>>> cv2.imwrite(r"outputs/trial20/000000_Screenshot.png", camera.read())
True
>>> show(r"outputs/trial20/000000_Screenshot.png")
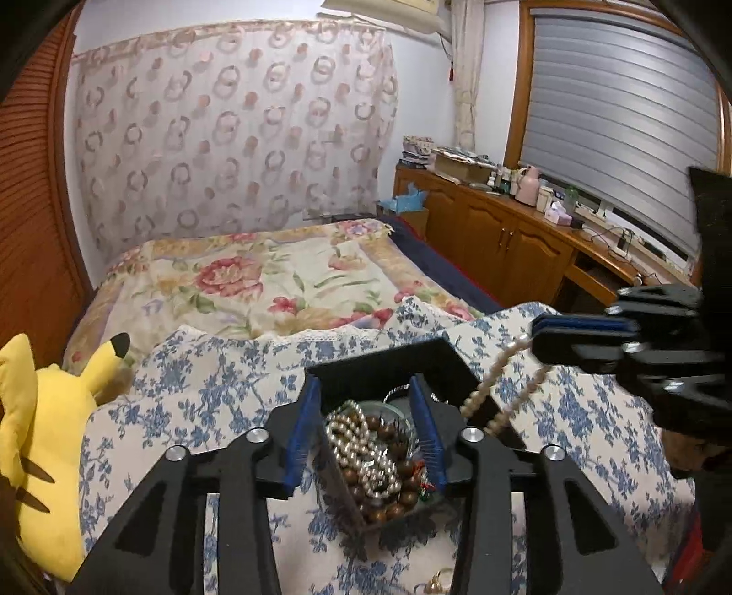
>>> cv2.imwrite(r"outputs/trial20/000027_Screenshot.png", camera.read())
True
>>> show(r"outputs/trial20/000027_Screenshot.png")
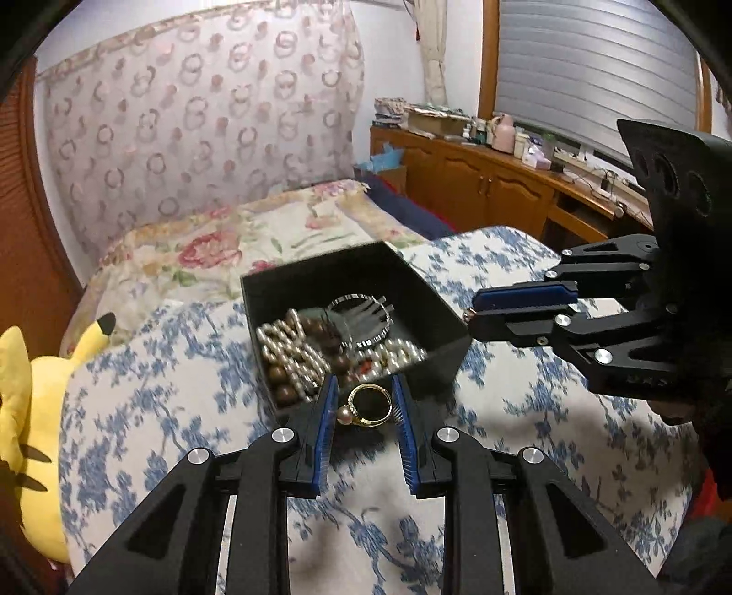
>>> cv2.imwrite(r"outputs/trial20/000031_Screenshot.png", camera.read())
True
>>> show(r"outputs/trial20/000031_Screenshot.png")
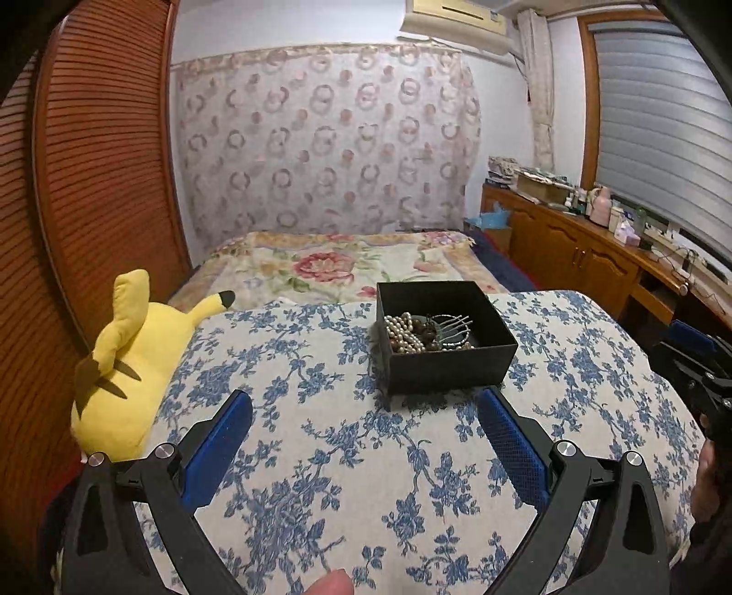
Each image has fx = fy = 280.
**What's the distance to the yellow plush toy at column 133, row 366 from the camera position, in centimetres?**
The distance from the camera to the yellow plush toy at column 133, row 366 is 39.8 centimetres.

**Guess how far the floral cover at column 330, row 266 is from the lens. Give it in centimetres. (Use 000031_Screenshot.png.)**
The distance between the lens and the floral cover at column 330, row 266 is 117.6 centimetres.

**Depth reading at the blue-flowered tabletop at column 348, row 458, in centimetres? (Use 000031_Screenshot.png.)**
Relative to the camera, the blue-flowered tabletop at column 348, row 458 sits at a depth of 21.4 centimetres.

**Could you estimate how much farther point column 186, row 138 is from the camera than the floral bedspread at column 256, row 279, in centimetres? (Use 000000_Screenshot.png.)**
The depth of point column 186, row 138 exceeds that of the floral bedspread at column 256, row 279 by 33.2 centimetres.

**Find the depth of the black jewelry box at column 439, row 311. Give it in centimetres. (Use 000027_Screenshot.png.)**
The depth of the black jewelry box at column 439, row 311 is 19.5 centimetres.

